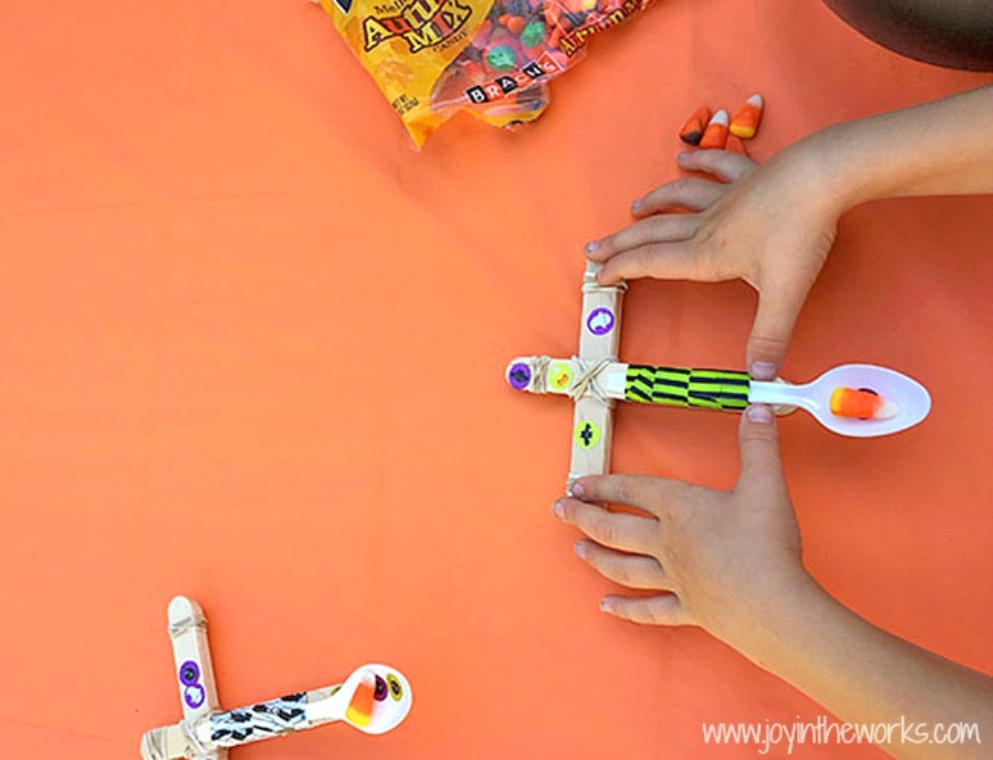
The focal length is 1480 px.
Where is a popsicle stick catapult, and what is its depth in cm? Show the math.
Pixel: (700, 389)
Edge pixels: (507, 370), (929, 407)
Size in pixels = sqrt((929 - 507)^2 + (407 - 370)^2) = 424 px
Physical size ≈ 19.4 cm
Distance from the camera = focal length * physical size / size in pixels = 1480 * 19.4 / 424 = 67.7 cm
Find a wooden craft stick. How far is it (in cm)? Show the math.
Pixel: (587, 364)
Edge pixels: (587, 474), (599, 266)
Size in pixels = sqrt((599 - 587)^2 + (474 - 266)^2) = 208 px
Physical size ≈ 10.1 cm
Distance from the camera = focal length * physical size / size in pixels = 1480 * 10.1 / 208 = 71.9 cm
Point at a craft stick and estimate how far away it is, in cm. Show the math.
Pixel: (639, 384)
Edge pixels: (507, 372), (792, 409)
Size in pixels = sqrt((792 - 507)^2 + (409 - 372)^2) = 287 px
Physical size ≈ 13.2 cm
Distance from the camera = focal length * physical size / size in pixels = 1480 * 13.2 / 287 = 68.1 cm
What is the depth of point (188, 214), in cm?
81.7
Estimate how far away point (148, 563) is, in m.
0.792
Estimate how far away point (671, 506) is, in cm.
66.3
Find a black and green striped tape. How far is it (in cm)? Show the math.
Pixel: (688, 387)
Edge pixels: (625, 383), (747, 392)
Size in pixels = sqrt((747 - 625)^2 + (392 - 383)^2) = 122 px
Physical size ≈ 5.6 cm
Distance from the camera = focal length * physical size / size in pixels = 1480 * 5.6 / 122 = 67.9 cm
